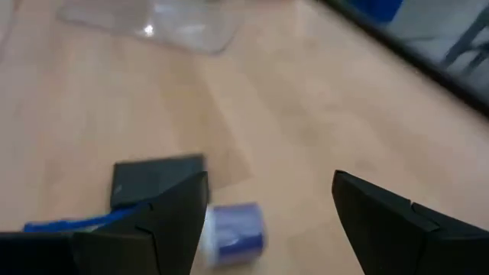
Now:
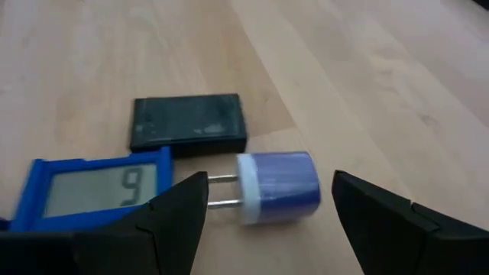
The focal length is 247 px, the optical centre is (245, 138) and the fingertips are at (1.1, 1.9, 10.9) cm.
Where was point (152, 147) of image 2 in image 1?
[129, 206]
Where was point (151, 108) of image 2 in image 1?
[129, 172]
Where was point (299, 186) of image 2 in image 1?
[248, 233]
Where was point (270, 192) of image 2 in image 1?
[226, 239]
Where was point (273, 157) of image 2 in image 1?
[229, 210]
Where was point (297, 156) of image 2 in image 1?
[248, 208]
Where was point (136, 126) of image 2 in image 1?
[116, 188]
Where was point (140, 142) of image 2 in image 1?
[120, 201]
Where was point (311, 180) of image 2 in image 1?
[257, 228]
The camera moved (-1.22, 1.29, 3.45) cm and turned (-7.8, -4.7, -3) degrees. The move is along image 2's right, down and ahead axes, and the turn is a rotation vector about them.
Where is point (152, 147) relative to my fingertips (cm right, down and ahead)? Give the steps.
Match in image 1: (129, 206)
Lens distortion: small
Without the rotation = (129, 206) rotated by (7.8, 4.7, 3) degrees = (153, 164)
Parallax in y = 164 - 147 = 17 px
Pixels from centre = 164 - 138 = 26 px
Depth = (focal length · move down - pixels from centre · move ahead) / parallax = (247 · 1.29 - 26 · 3.45) / 17 = (318.63 - 89.7) / 17 = 228.93 / 17 = 13.5 cm
Right of the camera = (x - centre x) · depth / focal length = (152 - 245) · 13.5 / 247 = -5.1 cm
Down from the camera = (y - centre y) · depth / focal length = (147 - 138) · 13.5 / 247 = 0.5 cm
Offset = (right, down, depth) - fingertips = (-5.1, 0.5, 13.5) - (1.1, 1.9, 10.9) = (-6.2, -1.4, 2.6) cm
Between the fingers? no
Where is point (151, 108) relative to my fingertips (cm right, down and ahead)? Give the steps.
Match in image 1: (129, 172)
Lens distortion: small
Without the rotation = (129, 172) rotated by (7.8, 4.7, 3) degrees = (153, 132)
Parallax in y = 132 - 108 = 24 px
Pixels from centre = 132 - 138 = -6 px
Depth = (focal length · move down - pixels from centre · move ahead) / parallax = (247 · 1.29 - (-6) · 3.45) / 24 = (318.63 - (-20.7)) / 24 = 339.33 / 24 = 14.1 cm
Right of the camera = (x - centre x) · depth / focal length = (151 - 245) · 14.1 / 247 = -5.4 cm
Down from the camera = (y - centre y) · depth / focal length = (108 - 138) · 14.1 / 247 = -1.7 cm
Offset = (right, down, depth) - fingertips = (-5.4, -1.7, 14.1) - (1.1, 1.9, 10.9) = (-6.5, -3.6, 3.2) cm
Between the fingers? no
